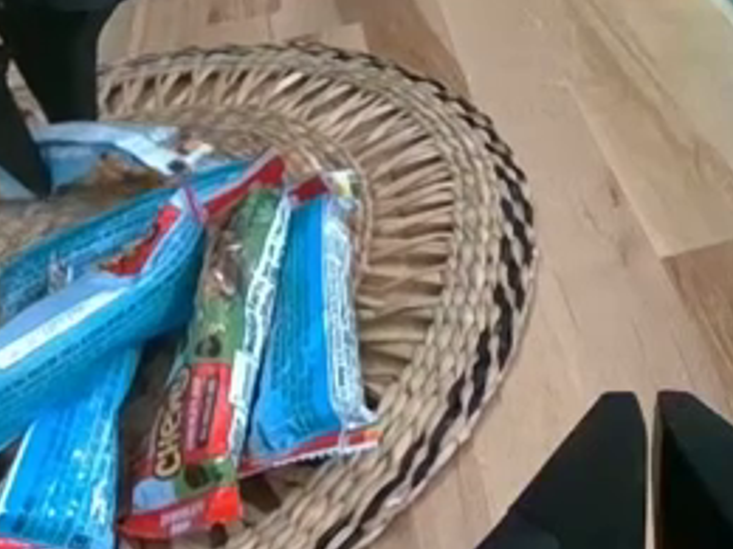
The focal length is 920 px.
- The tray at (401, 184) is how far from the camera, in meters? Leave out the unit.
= 0.396
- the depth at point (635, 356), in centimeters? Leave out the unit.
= 29.9
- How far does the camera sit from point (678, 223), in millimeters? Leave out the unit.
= 343
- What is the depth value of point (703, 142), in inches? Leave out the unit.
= 14.9
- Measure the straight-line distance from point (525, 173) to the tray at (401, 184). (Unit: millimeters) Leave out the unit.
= 53
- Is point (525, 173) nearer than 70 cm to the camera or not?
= Yep
